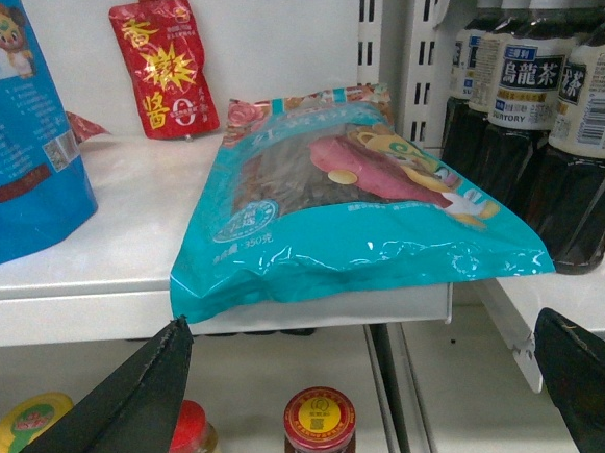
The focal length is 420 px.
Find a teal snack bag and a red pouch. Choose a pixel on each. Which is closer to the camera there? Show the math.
Teal snack bag: at (345, 202), depth ≈ 24.8 cm
Red pouch: at (162, 71), depth ≈ 48.3 cm
Compare the depths: 24.8 < 48.3
Closer: teal snack bag
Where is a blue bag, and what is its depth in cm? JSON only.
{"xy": [22, 140], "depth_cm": 27.0}
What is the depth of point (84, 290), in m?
0.253
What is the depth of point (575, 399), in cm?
8.6
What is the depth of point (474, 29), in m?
0.458
